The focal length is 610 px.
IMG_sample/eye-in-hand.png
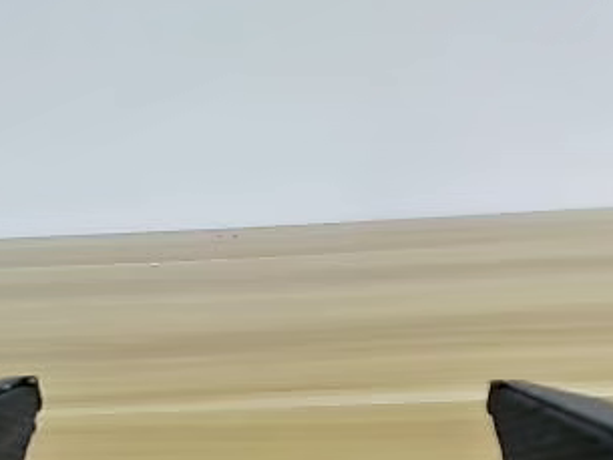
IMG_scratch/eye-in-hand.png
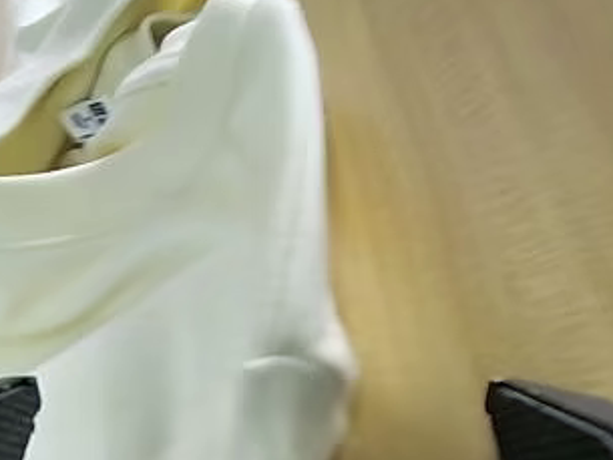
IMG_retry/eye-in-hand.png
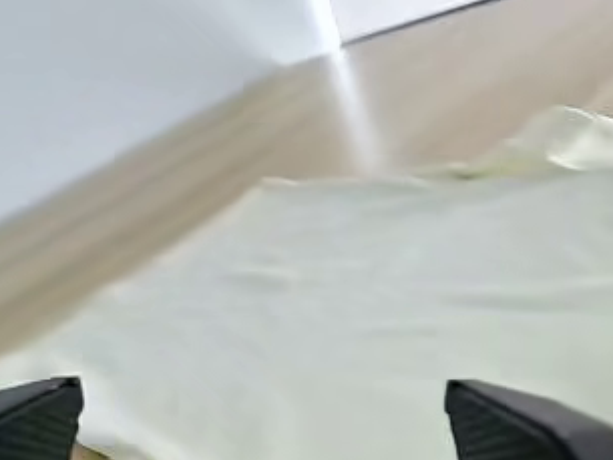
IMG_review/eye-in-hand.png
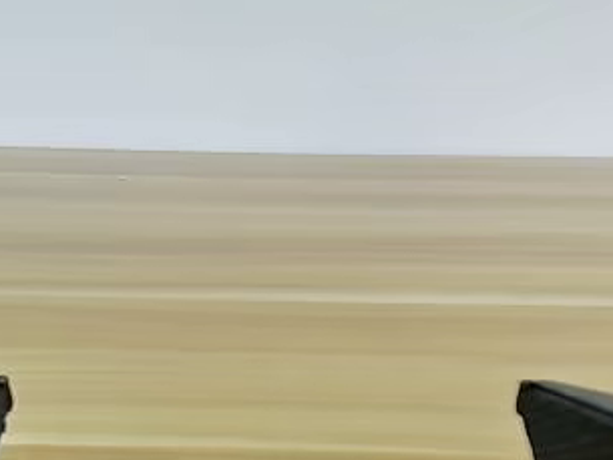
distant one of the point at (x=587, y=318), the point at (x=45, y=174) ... point at (x=45, y=174)
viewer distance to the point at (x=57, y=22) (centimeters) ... 53.5
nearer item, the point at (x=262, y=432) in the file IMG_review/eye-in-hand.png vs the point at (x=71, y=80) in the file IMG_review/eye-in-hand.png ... point at (x=262, y=432) in the file IMG_review/eye-in-hand.png
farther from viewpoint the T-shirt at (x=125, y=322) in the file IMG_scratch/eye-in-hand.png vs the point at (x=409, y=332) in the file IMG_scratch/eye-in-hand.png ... T-shirt at (x=125, y=322) in the file IMG_scratch/eye-in-hand.png
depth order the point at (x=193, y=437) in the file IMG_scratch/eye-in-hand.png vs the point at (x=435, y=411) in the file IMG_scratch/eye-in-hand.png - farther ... point at (x=193, y=437) in the file IMG_scratch/eye-in-hand.png
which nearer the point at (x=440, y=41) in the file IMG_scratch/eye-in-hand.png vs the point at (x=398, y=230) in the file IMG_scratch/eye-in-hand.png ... point at (x=398, y=230) in the file IMG_scratch/eye-in-hand.png
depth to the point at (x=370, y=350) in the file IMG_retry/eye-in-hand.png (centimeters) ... 28.4
